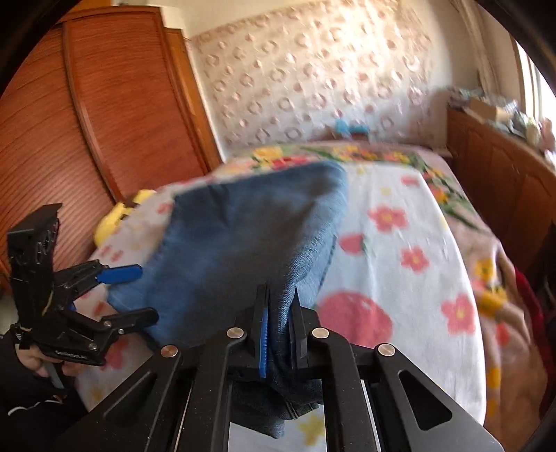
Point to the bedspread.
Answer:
(399, 243)

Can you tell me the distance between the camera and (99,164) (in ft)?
2.387

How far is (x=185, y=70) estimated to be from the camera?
1559 millimetres

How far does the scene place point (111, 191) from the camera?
82.0 centimetres

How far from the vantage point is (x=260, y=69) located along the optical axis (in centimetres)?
157.0

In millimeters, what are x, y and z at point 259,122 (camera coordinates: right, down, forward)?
(-163, -1194, 1965)

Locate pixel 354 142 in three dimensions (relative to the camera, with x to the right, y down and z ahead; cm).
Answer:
(72.3, -89.0, 173.3)

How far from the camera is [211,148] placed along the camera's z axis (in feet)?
7.181

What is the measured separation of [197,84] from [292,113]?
1.100 metres

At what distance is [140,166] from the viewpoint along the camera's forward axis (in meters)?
0.973

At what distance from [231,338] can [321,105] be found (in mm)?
2102

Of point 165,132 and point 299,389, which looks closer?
point 299,389

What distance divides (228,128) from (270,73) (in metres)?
0.775

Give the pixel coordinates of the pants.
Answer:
(243, 236)

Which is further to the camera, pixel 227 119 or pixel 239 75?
pixel 227 119

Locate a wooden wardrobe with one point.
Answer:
(104,104)

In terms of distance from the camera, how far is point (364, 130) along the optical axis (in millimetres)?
1705

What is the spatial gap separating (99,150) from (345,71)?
6.275 ft

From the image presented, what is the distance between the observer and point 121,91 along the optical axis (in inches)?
28.67

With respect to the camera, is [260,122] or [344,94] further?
[260,122]
